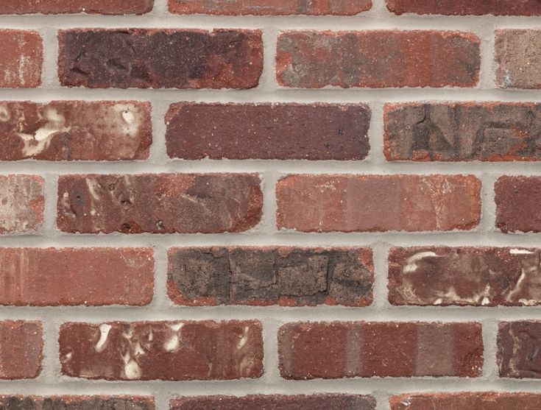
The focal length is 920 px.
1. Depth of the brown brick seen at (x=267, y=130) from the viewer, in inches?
approximately 34.4 inches
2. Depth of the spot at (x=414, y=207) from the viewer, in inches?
approximately 34.6 inches
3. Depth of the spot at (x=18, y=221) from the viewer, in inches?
approximately 34.4 inches
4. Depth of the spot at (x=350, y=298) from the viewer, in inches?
approximately 34.6 inches
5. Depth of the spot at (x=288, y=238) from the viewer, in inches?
approximately 34.6 inches
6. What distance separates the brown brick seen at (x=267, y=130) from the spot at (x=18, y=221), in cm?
approximately 25.4 centimetres
